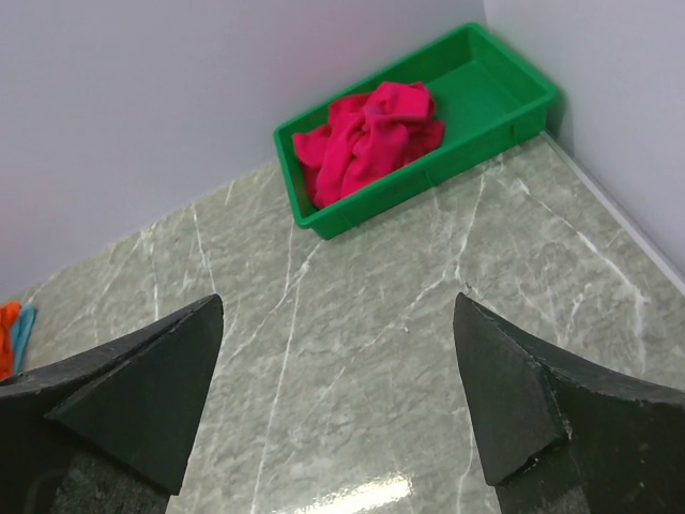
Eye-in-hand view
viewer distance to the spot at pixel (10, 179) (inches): 27.5
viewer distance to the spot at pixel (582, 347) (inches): 15.9
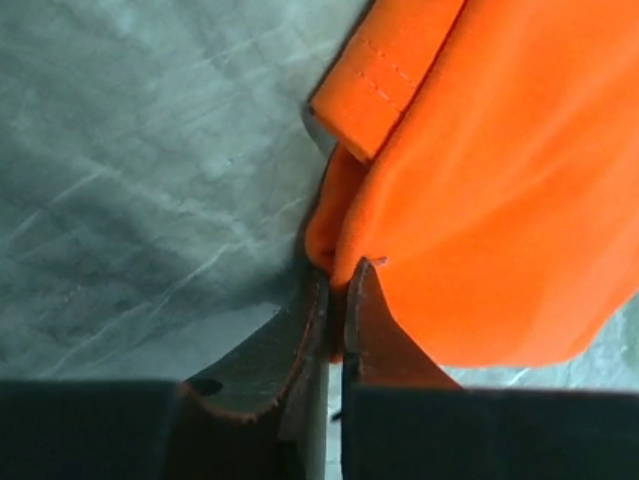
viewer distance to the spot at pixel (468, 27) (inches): 4.8
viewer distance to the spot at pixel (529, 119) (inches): 5.7
